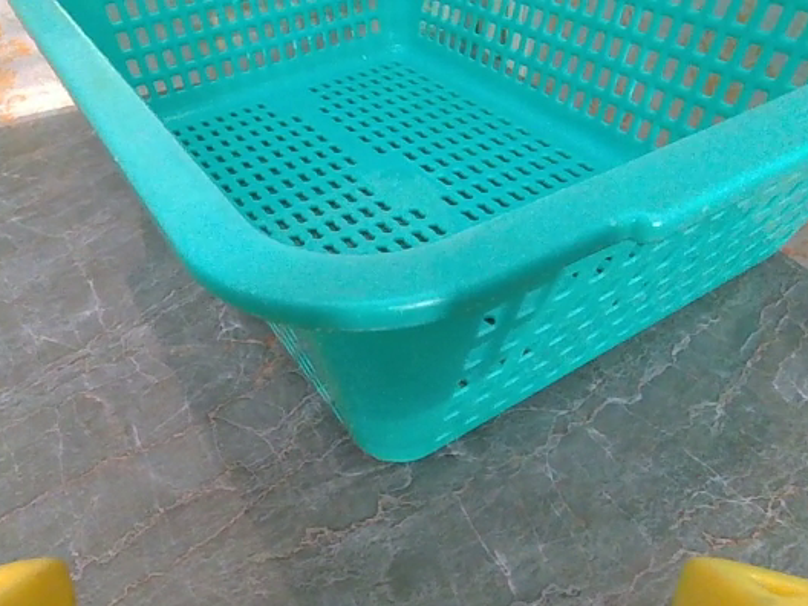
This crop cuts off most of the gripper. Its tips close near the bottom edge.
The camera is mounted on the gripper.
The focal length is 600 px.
To touch the basket at (459, 195), the robot must shift its gripper 0.04 meters to the right, 0.02 meters up and 0.22 meters forward.
